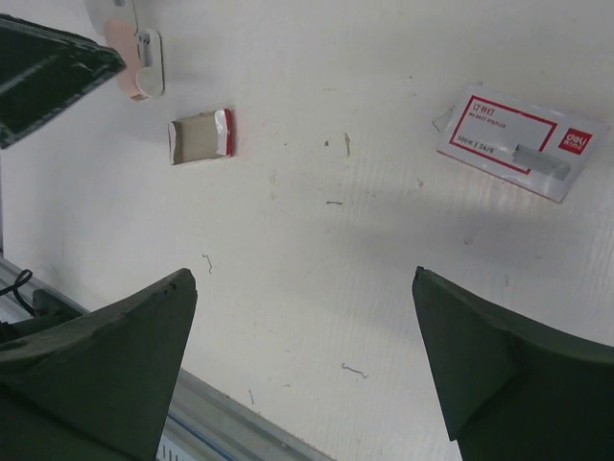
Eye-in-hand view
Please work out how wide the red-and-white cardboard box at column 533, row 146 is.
3.7 cm.

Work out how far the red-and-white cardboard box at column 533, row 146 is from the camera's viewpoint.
18.2 cm.

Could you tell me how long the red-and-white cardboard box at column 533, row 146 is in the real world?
6.6 cm.

